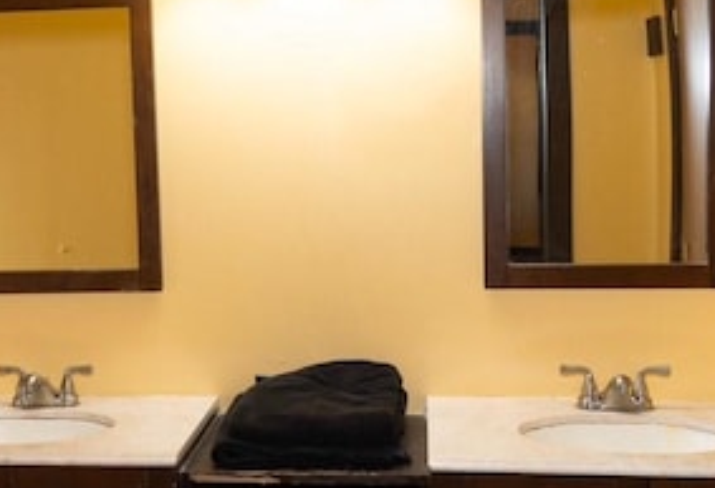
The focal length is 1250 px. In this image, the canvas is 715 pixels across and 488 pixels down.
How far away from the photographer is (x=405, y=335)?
2708 millimetres

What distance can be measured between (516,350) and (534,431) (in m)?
0.23

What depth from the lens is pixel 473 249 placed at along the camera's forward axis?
2.68m

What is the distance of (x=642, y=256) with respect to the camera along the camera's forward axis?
8.69ft

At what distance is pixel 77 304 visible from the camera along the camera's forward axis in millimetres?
2714

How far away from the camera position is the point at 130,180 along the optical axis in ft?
8.75

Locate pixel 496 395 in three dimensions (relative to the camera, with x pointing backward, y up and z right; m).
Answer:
(-2.72, -0.32, 0.29)

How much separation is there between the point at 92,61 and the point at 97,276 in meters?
0.47

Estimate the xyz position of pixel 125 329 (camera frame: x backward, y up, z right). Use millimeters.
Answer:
(-2716, -190, -511)

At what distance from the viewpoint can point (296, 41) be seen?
8.65 ft

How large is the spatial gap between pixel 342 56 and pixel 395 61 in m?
0.11

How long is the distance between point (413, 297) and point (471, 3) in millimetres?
629

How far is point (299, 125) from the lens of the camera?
2.65 meters

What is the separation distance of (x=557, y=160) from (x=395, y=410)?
638 mm

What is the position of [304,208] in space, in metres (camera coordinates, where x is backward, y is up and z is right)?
(-2.68, 0.08, -0.11)

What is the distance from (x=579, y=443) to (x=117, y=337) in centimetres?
100

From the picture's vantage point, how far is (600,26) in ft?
8.56

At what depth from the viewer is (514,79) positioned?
2.62m
